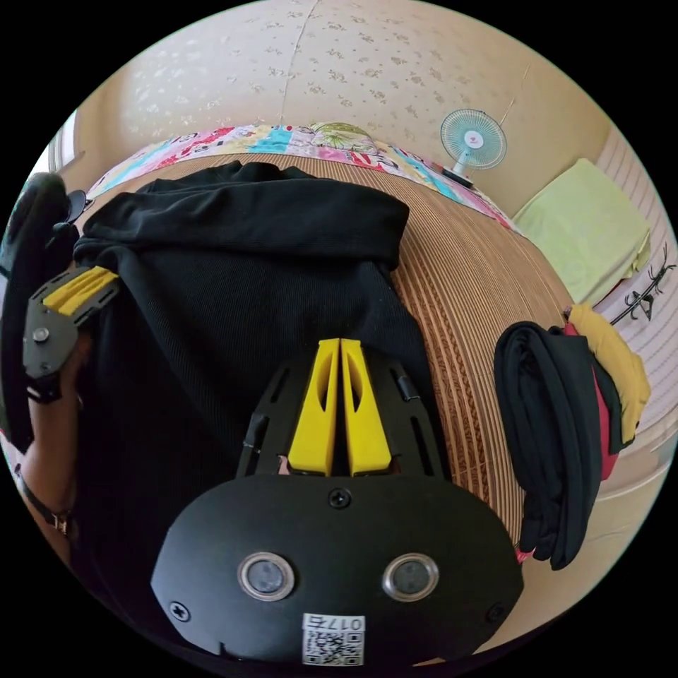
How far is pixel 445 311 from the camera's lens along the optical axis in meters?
0.220

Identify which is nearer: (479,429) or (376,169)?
(479,429)

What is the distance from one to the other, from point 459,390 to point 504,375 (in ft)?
0.206

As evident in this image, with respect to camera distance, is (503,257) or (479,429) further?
(503,257)

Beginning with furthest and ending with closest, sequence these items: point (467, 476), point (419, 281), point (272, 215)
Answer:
point (419, 281) → point (272, 215) → point (467, 476)

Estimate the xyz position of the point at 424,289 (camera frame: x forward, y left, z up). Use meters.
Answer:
(0.229, -0.109, 0.069)

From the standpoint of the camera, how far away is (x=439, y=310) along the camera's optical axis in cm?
21.8

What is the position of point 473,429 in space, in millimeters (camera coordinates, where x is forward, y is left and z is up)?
(156, -132, -81)

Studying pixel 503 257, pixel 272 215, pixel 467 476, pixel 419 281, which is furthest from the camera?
pixel 503 257

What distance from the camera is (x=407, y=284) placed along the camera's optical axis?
0.745ft

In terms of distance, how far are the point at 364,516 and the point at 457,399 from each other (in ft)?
0.551

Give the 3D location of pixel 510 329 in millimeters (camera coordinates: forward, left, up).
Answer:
(171, -192, 18)

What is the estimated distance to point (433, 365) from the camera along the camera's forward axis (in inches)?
7.08

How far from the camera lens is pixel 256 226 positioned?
0.572 ft

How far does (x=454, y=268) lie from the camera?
0.900 ft

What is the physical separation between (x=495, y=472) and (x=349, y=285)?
0.799ft

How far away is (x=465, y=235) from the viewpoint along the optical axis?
37.6 centimetres

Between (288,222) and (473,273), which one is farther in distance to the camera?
(473,273)

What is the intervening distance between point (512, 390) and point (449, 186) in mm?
977

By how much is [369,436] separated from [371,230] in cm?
19.5

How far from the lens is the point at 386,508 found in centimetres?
4.1

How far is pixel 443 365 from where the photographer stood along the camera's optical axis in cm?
18.2
